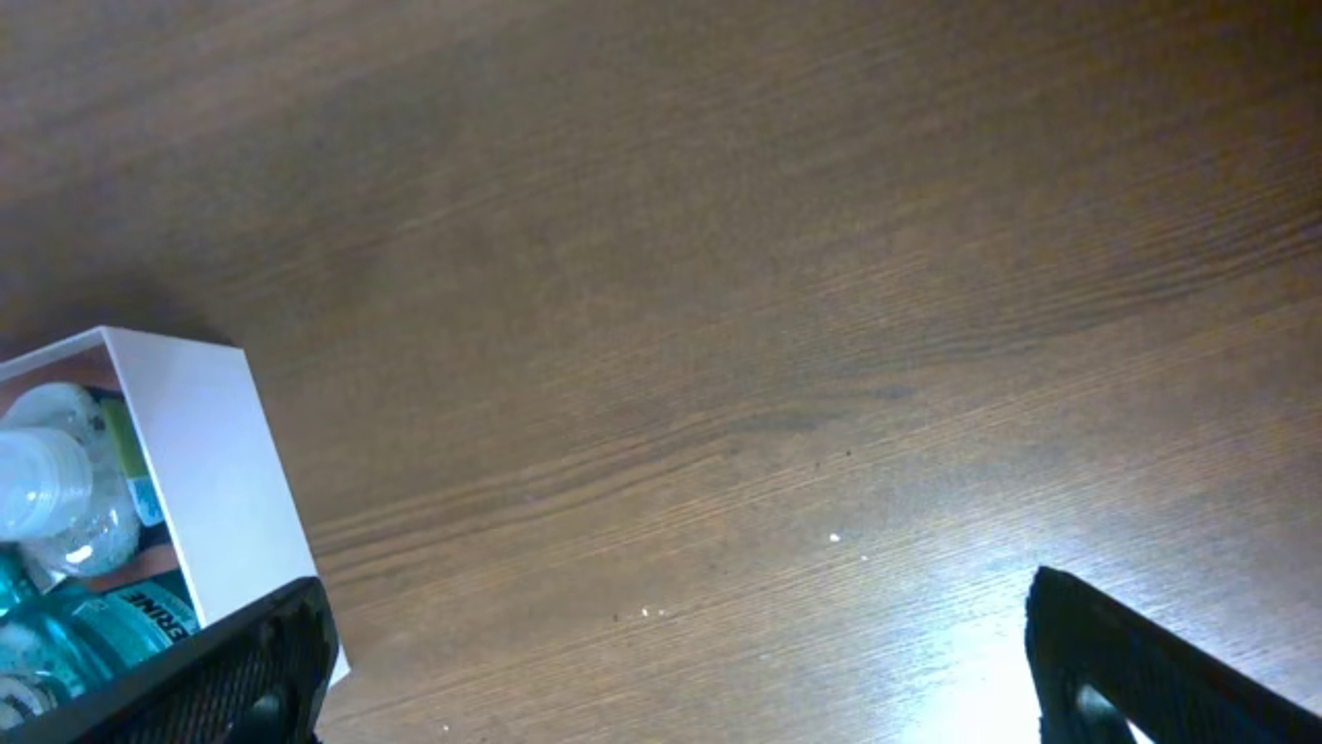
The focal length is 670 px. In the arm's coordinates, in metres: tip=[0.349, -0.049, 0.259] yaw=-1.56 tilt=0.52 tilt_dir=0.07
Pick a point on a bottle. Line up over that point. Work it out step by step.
Bottle: at (67, 497)
Where the gripper would land: (672, 482)
Offset right in the image ≈ -0.232 m
Offset up in the image ≈ -0.001 m
Image right, in the arm's axes = (cos(yaw), sin(yaw)) = (cos(-1.56), sin(-1.56)) = (0.011, -1.000)
Image up, in the arm's axes = (-sin(yaw), cos(yaw)) = (1.000, 0.011)
Move = offset right × image right + offset up × image up = -0.232 × (0.011, -1.000) + (-0.001) × (1.000, 0.011) = (-0.004, 0.232) m
Goal = tip + move = (0.349, -0.049) + (-0.004, 0.232) = (0.345, 0.183) m
Distance to move = √((-0.004)² + 0.232²) = 0.232 m
Lined up before moving (within 0.02 m)? 0.232 ≥ 0.02, so no
